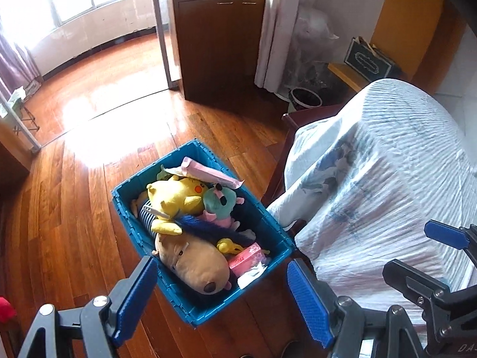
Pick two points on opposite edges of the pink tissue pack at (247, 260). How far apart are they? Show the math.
True span ≈ 11.5 cm
Edges: (232, 270), (262, 251)
Span in the image = √((262 − 232)² + (270 − 251)²) = 36 px
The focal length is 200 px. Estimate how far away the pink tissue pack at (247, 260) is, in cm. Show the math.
Distance from the camera = focal length × true span ÷ span in the image = 200 × 11.5 ÷ 36 = 63.9 cm
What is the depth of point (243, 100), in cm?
137.8
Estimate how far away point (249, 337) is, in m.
0.753
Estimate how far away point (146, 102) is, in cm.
137.6
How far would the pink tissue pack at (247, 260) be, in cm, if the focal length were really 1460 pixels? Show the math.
Distance from the camera = focal length × true span ÷ span in the image = 1460 × 11.5 ÷ 36 = 466.4 cm
